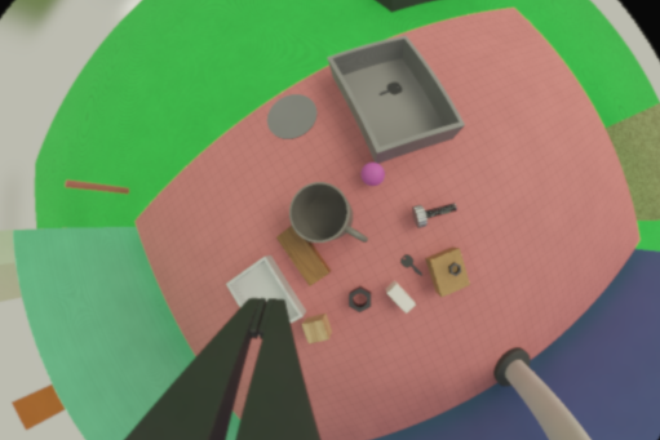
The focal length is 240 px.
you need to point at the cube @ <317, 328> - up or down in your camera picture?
down
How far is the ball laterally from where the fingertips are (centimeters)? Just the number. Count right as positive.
10.9
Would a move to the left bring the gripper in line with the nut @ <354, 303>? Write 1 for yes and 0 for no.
0
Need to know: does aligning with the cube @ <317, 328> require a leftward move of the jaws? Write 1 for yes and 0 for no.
0
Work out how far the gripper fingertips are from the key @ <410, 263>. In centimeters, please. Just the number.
35.4
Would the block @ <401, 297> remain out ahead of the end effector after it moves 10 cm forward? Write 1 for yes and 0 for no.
1
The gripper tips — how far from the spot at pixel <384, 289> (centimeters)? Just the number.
35.2
